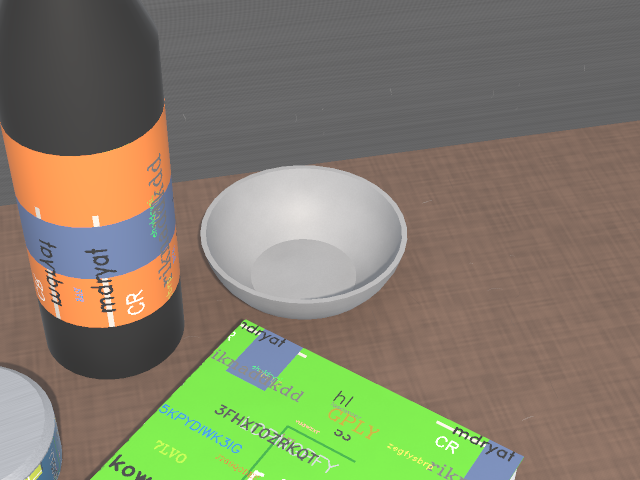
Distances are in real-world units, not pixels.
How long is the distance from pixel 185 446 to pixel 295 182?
20.0 cm

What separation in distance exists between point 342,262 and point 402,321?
0.179 ft

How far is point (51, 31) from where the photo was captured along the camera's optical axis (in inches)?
18.69

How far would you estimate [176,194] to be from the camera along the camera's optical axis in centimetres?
72.1

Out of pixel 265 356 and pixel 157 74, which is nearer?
pixel 157 74

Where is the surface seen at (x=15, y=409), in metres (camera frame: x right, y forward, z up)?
(-0.145, 0.547, -0.081)

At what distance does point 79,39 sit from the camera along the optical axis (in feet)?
1.566

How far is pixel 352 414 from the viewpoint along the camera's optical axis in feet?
1.828

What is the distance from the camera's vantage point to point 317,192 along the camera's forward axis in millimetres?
686

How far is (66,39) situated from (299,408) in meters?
0.208

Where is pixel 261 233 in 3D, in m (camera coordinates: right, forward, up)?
(-0.035, 0.680, 0.004)

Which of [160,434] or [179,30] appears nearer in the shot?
[160,434]

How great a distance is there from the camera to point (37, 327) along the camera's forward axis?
24.99 inches

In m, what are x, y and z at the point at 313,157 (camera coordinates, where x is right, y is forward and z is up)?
(-0.006, 1.025, 0.074)

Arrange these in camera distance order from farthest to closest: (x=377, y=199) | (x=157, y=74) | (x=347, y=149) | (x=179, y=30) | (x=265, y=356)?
(x=347, y=149) > (x=179, y=30) > (x=377, y=199) > (x=265, y=356) > (x=157, y=74)

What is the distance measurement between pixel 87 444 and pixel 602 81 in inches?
25.51

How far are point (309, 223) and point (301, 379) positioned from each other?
139mm

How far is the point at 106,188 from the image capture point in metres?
0.522

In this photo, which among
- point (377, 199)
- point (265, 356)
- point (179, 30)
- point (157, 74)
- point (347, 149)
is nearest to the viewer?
point (157, 74)

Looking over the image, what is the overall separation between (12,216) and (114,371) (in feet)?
0.499

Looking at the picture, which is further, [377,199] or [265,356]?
[377,199]

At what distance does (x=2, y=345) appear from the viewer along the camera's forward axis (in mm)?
624

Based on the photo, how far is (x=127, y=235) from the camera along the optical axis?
54.6 cm
